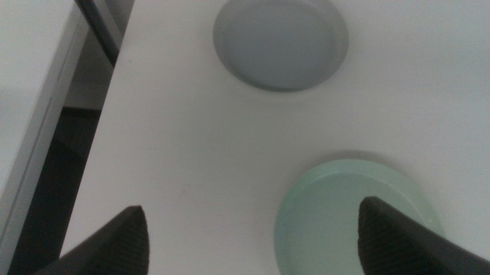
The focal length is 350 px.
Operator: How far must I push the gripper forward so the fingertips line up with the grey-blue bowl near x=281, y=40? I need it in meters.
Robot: 0.422
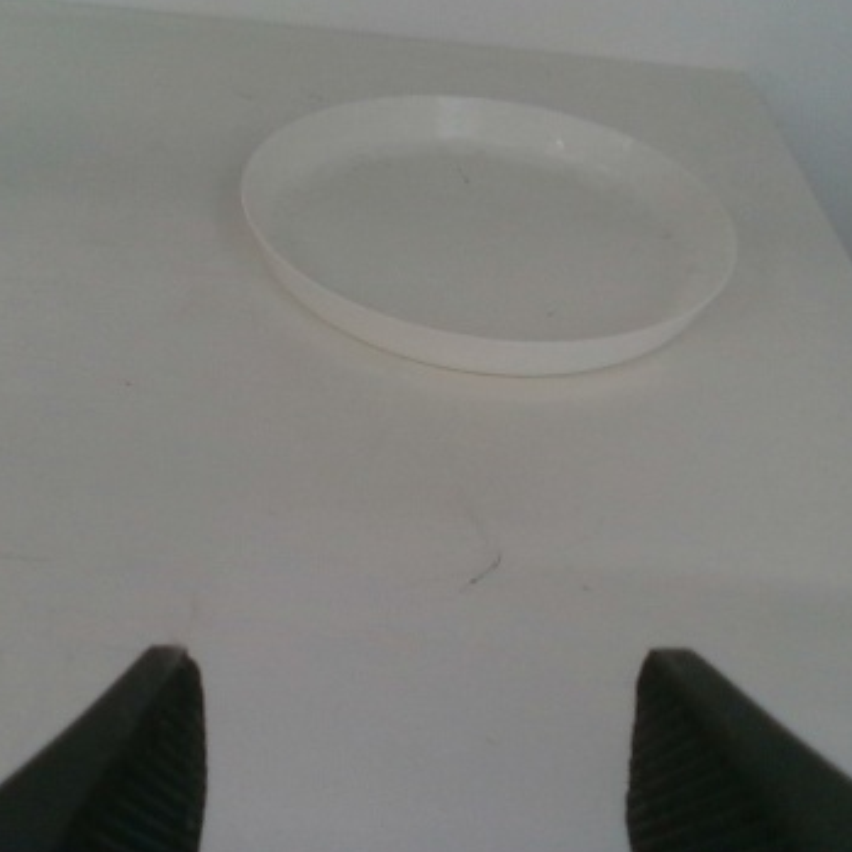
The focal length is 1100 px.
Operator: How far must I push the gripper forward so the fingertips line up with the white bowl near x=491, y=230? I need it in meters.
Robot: 0.342
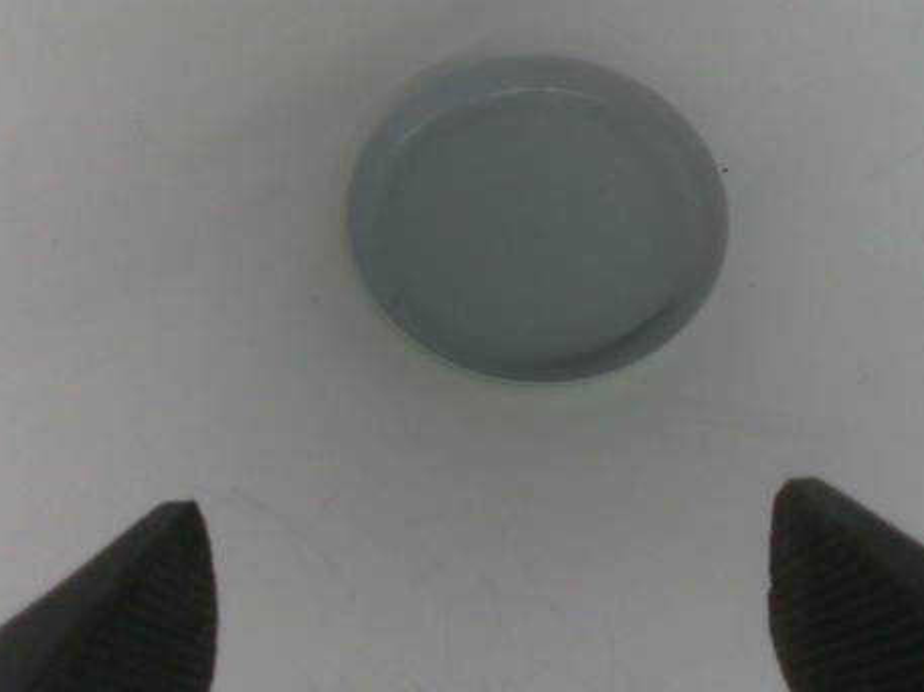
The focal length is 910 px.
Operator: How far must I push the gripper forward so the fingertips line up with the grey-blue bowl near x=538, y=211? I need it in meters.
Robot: 0.370
